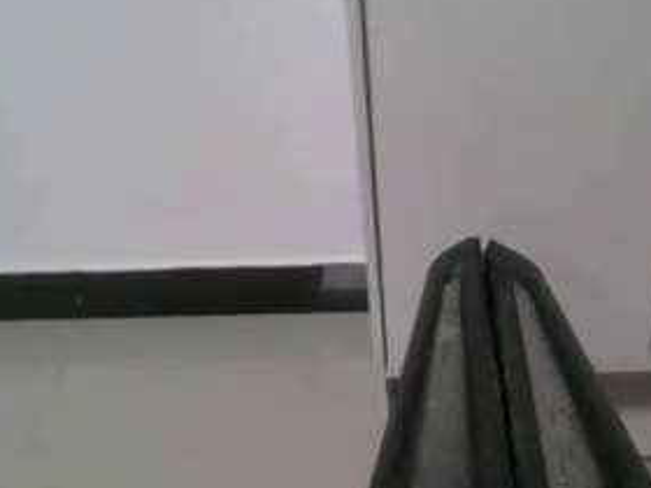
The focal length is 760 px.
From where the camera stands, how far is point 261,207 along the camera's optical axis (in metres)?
0.75

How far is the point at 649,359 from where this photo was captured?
1.842 ft

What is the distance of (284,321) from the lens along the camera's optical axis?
2.614 feet

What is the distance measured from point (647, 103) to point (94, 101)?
1.572ft

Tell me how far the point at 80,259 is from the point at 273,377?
233 millimetres

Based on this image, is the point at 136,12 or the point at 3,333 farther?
the point at 3,333

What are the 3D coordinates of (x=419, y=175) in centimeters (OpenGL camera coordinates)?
(5.9, 4.3, -47.7)

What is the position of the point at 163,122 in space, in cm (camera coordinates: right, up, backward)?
(-14.4, 10.9, -71.3)

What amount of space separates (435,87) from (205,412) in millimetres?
408

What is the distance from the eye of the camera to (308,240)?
0.77 meters

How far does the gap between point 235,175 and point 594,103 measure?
38.1 centimetres

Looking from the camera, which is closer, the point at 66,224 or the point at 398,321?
the point at 398,321

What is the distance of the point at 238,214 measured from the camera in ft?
2.49

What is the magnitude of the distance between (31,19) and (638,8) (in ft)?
1.63

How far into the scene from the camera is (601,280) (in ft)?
1.69

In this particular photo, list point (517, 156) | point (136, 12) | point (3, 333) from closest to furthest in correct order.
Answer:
point (517, 156) → point (136, 12) → point (3, 333)

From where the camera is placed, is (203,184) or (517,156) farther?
(203,184)

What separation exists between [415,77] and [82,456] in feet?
1.52

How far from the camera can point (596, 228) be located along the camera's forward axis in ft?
1.62

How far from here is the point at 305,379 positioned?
0.73 m

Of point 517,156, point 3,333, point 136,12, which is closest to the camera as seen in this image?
point 517,156

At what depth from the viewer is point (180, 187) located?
74.6 centimetres

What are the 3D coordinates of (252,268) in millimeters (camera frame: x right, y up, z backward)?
(-73, -25, -783)
